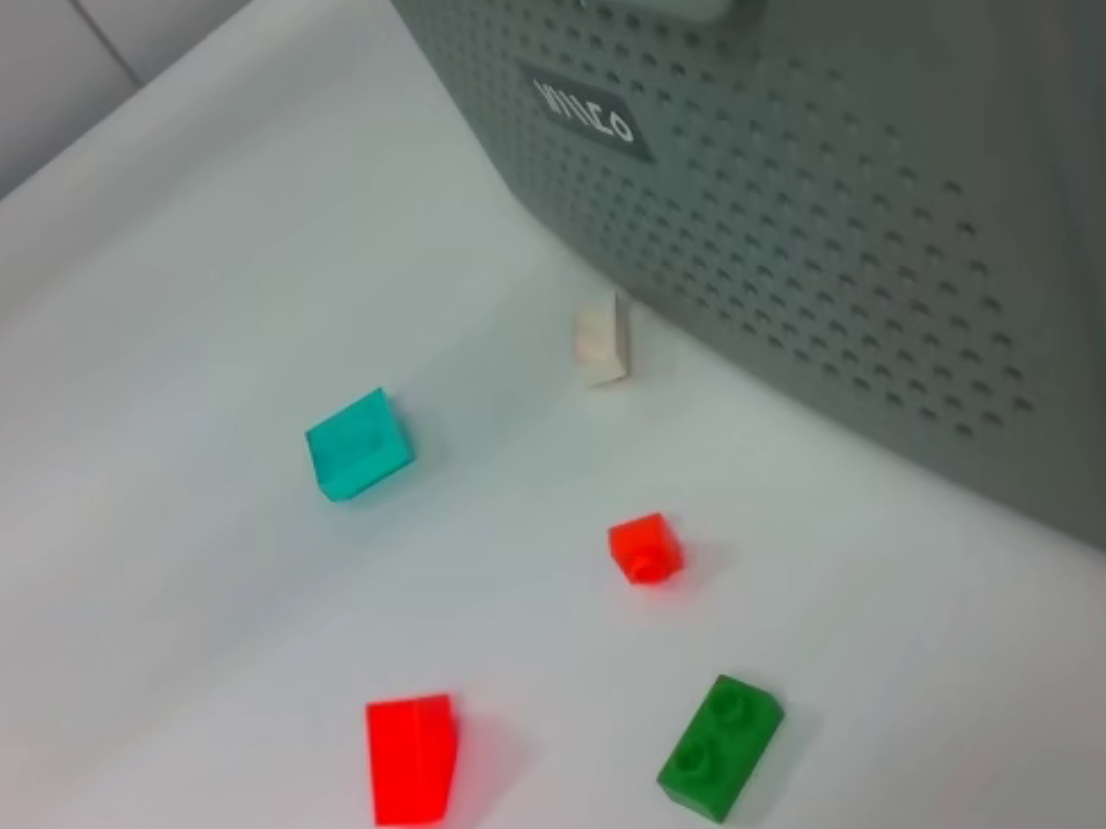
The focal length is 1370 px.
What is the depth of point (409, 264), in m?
0.536
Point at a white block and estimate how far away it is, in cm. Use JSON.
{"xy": [600, 323], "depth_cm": 44.6}
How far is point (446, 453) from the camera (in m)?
0.455
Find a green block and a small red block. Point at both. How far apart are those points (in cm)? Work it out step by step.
Green block: at (736, 721), depth ≈ 33.2 cm
Small red block: at (409, 732), depth ≈ 36.2 cm
Offset across the image ≈ 8.2 cm
Depth offset = 36.2 − 33.2 = 3.0 cm
Distance = √(offset across the image² + depth offset²) = √(8.2² + 3.0²) = 8.7 cm
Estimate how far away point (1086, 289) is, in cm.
24.3
